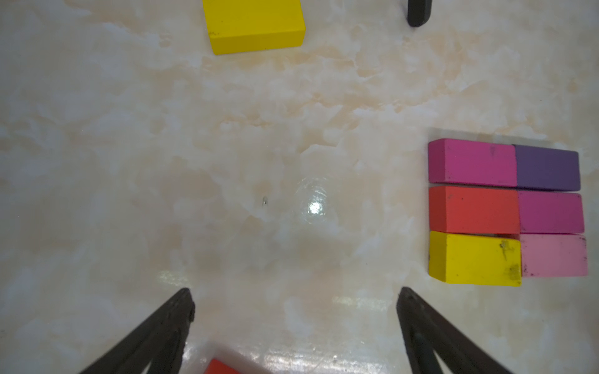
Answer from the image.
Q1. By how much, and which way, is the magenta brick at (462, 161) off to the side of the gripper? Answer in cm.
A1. 11.4 to the right

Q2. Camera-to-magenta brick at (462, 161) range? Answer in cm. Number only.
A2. 14.4

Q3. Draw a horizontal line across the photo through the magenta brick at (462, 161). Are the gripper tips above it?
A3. no

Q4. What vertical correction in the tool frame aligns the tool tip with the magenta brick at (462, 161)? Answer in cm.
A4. 3.5 up

